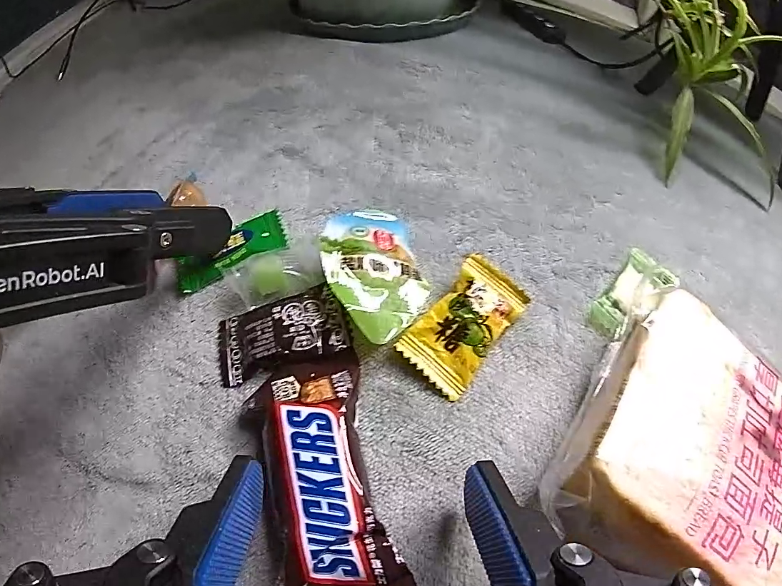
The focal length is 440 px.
In a horizontally mirrored copy of this shot, the dark brown packet at (x=286, y=333) sits on which side of the yellow candy packet at (x=464, y=326), left or right?
(1) right (2) left
1
Shifting my gaze from the dark brown packet at (x=286, y=333) to the yellow candy packet at (x=464, y=326) in this shot, do my eyes move right or left?
(1) left (2) right
2
